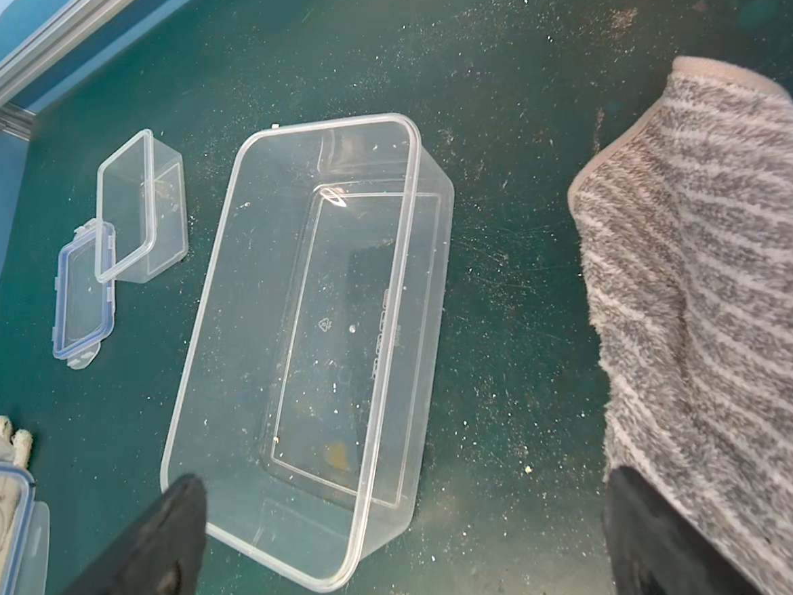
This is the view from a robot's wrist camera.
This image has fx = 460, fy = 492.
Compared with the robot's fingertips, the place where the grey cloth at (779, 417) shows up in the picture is higher.
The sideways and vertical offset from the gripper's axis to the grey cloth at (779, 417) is 0.142 meters right and 0.041 meters down.
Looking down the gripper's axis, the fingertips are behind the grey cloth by 0.063 meters.
